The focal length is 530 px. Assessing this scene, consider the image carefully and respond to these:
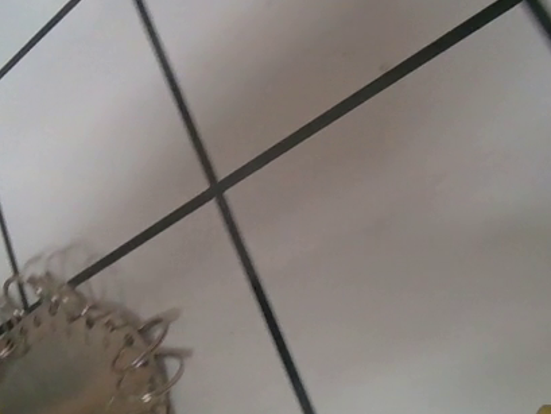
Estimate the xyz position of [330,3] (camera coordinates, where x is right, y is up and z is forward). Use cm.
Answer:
(1.6, 5.9, 16.0)

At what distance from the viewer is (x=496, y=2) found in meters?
0.139

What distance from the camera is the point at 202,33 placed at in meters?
0.180

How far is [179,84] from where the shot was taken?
182mm

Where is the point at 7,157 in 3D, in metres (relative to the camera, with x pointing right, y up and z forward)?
(-0.113, 0.021, 0.221)

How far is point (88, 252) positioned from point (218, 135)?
0.224 feet

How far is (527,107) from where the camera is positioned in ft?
0.436

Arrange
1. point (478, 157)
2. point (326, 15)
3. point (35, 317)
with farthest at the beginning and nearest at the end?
point (35, 317), point (326, 15), point (478, 157)

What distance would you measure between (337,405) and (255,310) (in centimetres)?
3.6

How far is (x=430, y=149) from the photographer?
0.467 ft

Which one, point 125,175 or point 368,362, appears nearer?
point 368,362

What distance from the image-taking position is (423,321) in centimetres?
13.8

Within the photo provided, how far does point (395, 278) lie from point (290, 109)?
59mm

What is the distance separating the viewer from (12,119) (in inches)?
8.69

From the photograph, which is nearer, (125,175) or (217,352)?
(217,352)

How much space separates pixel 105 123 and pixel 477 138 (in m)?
0.129

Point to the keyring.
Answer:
(47, 383)

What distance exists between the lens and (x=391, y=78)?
14.9 centimetres
